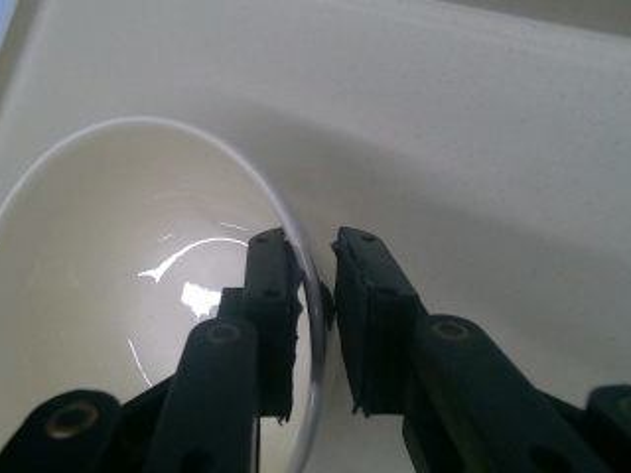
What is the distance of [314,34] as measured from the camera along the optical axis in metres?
0.168

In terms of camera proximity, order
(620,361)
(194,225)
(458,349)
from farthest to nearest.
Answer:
(194,225) > (620,361) > (458,349)

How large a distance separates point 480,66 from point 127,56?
0.159 m

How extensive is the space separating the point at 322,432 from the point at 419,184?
93 mm

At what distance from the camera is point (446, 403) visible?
5.9cm

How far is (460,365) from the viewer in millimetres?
63

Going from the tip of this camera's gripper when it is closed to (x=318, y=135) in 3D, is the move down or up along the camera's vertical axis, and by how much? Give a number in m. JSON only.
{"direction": "up", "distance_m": 0.045}

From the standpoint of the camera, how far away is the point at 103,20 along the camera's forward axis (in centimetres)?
20.9

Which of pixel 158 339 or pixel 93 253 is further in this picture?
pixel 158 339

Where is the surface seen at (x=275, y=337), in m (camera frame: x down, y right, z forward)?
(0.017, -0.007, 0.073)

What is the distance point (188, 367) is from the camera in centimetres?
5.9

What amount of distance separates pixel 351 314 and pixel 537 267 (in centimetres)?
8.0

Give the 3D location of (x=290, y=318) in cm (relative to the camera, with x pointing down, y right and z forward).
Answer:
(1.4, -0.4, 7.5)

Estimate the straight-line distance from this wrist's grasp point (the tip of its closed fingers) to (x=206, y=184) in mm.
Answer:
43

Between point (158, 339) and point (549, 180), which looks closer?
point (549, 180)

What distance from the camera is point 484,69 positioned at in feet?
0.481

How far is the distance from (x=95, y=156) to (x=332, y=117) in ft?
0.288

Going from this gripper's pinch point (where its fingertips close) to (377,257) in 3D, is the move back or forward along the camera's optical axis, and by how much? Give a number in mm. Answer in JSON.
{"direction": "back", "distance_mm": 23}

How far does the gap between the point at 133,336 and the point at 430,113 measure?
0.460 feet

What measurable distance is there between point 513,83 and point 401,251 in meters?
0.064

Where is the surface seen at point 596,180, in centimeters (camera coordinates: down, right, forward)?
(-1.7, 8.2, 13.4)

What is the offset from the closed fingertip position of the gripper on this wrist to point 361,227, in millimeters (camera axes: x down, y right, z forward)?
(-10, 18, 43)

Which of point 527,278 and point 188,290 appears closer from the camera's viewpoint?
point 527,278

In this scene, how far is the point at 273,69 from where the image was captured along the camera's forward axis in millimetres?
173

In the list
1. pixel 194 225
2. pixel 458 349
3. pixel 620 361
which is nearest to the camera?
pixel 458 349

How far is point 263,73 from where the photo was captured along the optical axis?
175mm

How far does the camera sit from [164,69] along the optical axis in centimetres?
19.3
